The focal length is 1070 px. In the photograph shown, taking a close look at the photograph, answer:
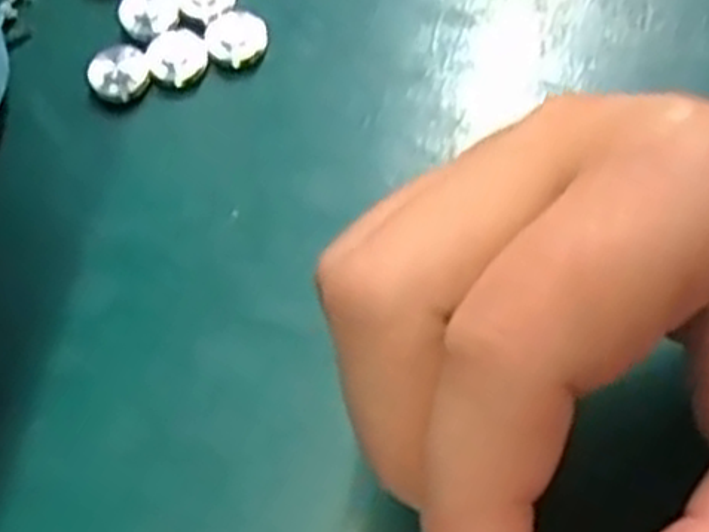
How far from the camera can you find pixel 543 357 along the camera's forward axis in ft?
0.440

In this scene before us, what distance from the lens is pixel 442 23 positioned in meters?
0.284

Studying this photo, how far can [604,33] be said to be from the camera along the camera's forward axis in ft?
0.915

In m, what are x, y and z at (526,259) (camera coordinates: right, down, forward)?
(0.022, -0.001, 0.138)

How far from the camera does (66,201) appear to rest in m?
0.264

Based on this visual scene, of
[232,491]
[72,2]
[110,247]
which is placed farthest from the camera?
[72,2]

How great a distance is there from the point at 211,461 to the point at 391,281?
10.2 cm

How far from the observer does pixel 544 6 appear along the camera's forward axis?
11.20 inches

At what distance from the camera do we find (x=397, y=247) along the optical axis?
14.9 centimetres

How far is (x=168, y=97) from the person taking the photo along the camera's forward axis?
0.905ft

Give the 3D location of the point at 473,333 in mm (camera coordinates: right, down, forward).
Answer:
(15, 9, 136)

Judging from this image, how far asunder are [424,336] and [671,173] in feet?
0.127

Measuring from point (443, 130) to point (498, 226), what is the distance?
0.127m

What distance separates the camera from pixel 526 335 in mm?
135

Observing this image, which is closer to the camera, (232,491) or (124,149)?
(232,491)

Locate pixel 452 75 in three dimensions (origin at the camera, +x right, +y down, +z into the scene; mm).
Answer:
(25, -49, 278)

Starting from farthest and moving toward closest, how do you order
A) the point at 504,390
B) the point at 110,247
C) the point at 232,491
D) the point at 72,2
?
the point at 72,2
the point at 110,247
the point at 232,491
the point at 504,390

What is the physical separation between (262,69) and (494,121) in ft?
0.203

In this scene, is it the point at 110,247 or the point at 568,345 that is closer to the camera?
the point at 568,345

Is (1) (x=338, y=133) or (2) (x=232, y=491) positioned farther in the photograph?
(1) (x=338, y=133)

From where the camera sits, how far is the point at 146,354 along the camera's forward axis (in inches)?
9.59

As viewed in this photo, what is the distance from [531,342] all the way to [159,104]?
166 mm

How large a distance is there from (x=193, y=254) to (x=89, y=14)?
8.1 cm
